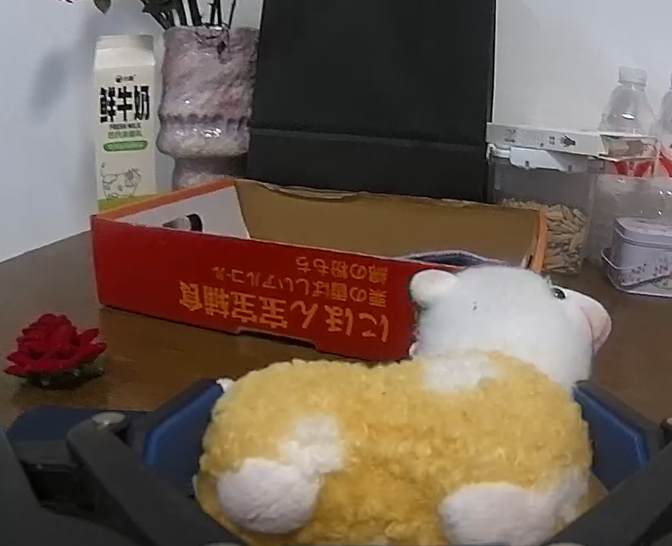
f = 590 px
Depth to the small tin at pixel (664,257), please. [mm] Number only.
500
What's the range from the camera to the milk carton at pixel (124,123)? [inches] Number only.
24.3
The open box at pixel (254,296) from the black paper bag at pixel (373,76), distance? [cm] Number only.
29.3
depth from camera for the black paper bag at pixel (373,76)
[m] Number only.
0.568
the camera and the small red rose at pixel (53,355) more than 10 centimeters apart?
Yep.
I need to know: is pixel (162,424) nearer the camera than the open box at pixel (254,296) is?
Yep.
